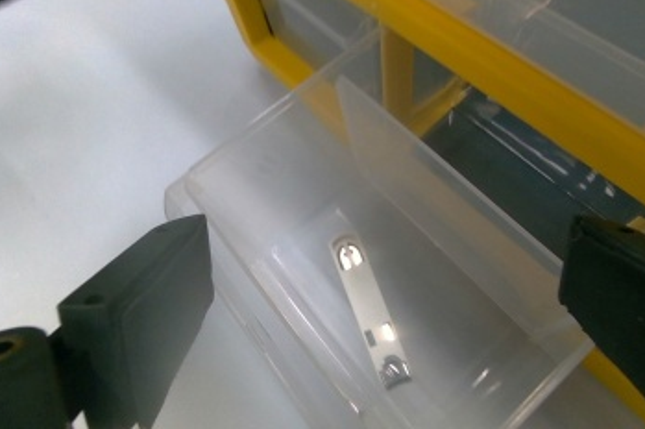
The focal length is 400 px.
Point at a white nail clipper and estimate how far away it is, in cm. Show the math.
Location: (366, 300)
Opposite edges: (343, 237), (397, 382)
Size in the image = √((397 − 343)² + (382 − 237)²) = 155 px
Physical size ≈ 7.9 cm
Distance = focal length × physical size ÷ size in the image = 400 × 7.9 ÷ 155 = 20.4 cm
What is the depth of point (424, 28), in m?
0.13
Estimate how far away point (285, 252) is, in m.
0.23
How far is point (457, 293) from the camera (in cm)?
20.6
